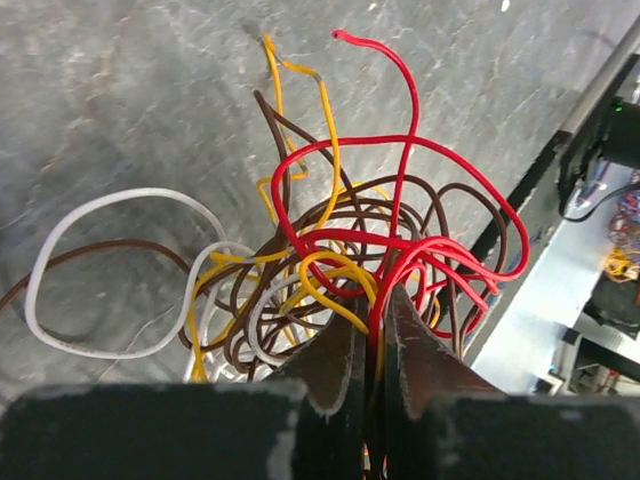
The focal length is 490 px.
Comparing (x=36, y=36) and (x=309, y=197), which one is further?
(x=309, y=197)

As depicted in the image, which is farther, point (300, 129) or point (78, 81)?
point (300, 129)

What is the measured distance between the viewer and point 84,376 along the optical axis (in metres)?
0.14

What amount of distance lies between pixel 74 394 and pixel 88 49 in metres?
0.10

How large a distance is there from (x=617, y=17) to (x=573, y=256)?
33.0 cm

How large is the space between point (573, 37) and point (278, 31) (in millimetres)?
289

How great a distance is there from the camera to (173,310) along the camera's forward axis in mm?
159

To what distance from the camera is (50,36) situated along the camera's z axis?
10.6cm

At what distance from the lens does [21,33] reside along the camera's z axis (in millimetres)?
103

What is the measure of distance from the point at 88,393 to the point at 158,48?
0.11m

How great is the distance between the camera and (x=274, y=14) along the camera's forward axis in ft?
0.47

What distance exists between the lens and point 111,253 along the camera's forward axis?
0.14 m

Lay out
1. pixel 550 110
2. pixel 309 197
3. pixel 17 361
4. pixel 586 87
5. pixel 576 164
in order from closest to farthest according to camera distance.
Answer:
pixel 17 361 < pixel 309 197 < pixel 550 110 < pixel 586 87 < pixel 576 164

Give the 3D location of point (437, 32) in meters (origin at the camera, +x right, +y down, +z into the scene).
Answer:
(0.051, -0.090, 0.206)

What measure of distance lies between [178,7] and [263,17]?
0.03 metres

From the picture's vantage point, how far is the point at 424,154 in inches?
9.37

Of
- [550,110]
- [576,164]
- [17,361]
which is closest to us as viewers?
[17,361]

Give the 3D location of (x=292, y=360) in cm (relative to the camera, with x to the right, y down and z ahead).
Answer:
(-0.5, 2.1, 8.8)

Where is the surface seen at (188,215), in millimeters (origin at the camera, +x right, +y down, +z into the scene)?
(-38, -7, 150)

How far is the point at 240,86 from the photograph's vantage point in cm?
14.5

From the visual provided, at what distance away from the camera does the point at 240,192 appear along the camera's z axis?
160 millimetres

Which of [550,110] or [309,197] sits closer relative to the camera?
[309,197]

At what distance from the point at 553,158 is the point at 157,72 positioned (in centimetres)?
38.2
